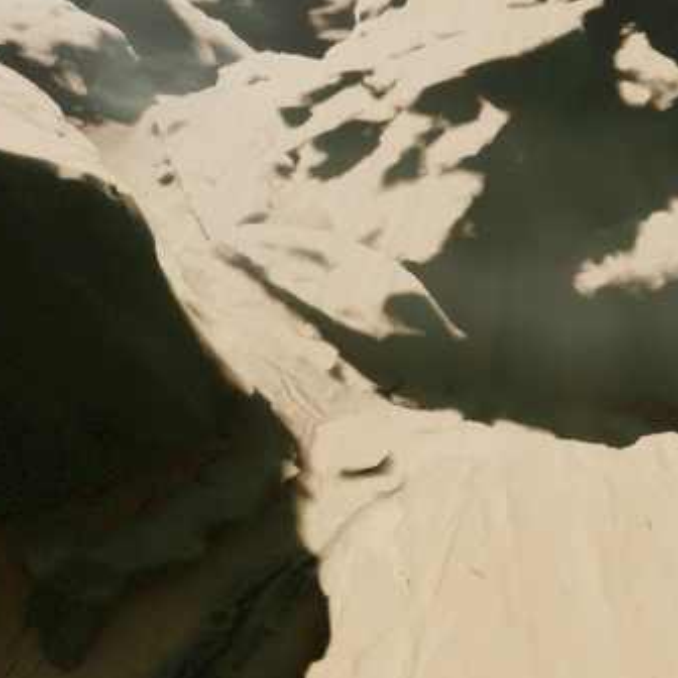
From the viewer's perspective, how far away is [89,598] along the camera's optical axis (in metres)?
17.9

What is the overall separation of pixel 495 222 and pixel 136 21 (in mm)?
57972

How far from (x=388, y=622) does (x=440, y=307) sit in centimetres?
1828

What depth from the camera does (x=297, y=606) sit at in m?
20.4

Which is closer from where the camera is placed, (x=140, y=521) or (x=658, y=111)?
(x=140, y=521)

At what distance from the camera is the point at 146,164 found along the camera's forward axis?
148 ft

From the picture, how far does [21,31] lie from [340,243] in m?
32.8

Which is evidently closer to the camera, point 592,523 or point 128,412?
point 592,523

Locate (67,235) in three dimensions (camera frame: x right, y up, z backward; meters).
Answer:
(-7.07, 2.80, -17.59)

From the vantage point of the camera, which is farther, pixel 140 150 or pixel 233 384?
pixel 140 150

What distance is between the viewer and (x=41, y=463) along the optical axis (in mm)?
17408

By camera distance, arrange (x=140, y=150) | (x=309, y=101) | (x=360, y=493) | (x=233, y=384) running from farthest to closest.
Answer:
(x=140, y=150) → (x=309, y=101) → (x=360, y=493) → (x=233, y=384)

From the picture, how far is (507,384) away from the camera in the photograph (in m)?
33.7

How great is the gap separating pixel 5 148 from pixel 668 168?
30.8 meters

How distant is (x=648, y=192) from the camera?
33023mm

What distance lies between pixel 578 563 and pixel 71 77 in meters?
50.5

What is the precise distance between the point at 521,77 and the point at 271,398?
20.0 m

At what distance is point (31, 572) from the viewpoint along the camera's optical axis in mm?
17535

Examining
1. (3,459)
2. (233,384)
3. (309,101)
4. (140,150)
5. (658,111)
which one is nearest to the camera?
(3,459)

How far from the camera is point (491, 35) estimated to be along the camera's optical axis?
3201cm

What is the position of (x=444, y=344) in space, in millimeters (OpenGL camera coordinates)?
(5542, -179, -32858)

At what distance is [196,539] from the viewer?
796 inches

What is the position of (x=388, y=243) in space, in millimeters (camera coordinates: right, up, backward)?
(2699, 5114, -33566)
